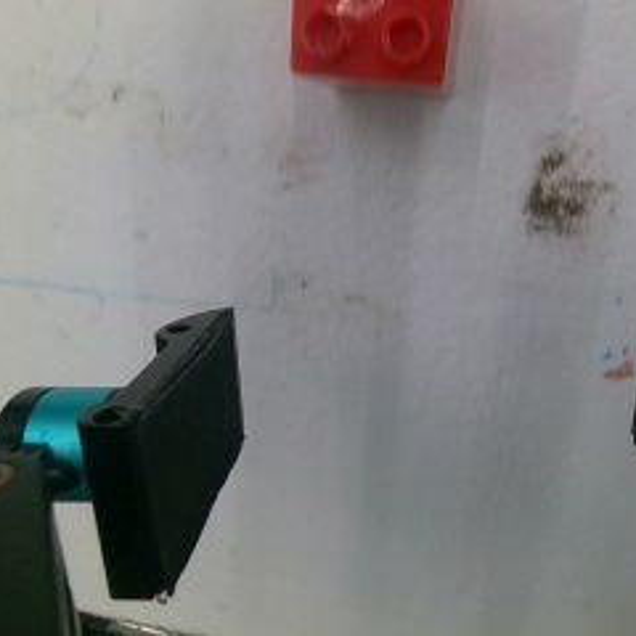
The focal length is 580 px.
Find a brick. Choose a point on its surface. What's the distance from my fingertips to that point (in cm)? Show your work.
Where the fingertips would meet: pixel (430, 356), depth ≈ 11.4 cm
Brick: pixel (374, 43), depth ≈ 11.0 cm
Ahead = object depth − fingertip depth = 11.0 − 11.4 = -0.4 cm
Right of the fingertips ≈ -1.1 cm
Down from the fingertips ≈ -6.0 cm
Distance = √(ahead² + right² + down²) = √((-0.4)² + (-1.1)² + (-6.0)²) = 6.1 cm
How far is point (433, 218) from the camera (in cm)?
15.9
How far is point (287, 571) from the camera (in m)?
0.203
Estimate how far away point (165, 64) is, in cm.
15.9
